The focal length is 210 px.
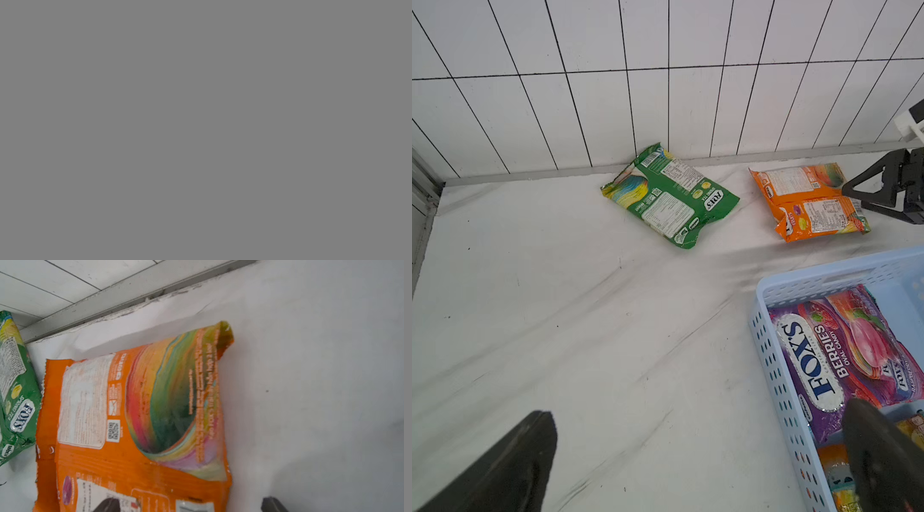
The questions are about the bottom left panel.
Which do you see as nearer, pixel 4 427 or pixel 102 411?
pixel 102 411

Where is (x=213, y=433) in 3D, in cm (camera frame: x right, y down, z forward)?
(0.4, 1.9, 9.3)

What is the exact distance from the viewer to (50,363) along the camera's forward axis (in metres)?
0.181

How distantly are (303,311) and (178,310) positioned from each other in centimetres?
7.2

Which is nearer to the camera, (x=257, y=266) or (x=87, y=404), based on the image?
(x=257, y=266)

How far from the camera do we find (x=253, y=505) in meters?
0.102

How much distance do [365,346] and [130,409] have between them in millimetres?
110

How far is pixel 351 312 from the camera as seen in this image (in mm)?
89

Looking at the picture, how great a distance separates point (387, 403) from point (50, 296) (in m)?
0.282

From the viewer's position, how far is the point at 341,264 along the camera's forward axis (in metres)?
0.093

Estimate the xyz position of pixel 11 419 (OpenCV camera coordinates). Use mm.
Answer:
(-208, 34, 220)

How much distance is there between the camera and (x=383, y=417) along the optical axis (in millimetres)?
82

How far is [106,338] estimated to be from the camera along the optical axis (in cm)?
17.3

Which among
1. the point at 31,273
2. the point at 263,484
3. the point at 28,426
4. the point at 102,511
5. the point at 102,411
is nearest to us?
the point at 102,511

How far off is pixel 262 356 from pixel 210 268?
2.75 inches

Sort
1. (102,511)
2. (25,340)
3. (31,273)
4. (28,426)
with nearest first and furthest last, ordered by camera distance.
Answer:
(102,511) < (31,273) < (28,426) < (25,340)

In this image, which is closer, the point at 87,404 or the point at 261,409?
the point at 261,409

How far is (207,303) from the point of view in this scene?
12.5cm

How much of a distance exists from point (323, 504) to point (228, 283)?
10.7cm

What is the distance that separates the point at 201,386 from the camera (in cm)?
9.8

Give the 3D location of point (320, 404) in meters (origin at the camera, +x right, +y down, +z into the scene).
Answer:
(0.049, 0.007, 0.092)

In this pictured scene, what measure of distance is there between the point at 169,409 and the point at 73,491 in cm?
9.7

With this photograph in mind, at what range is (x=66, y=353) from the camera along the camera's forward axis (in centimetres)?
20.3
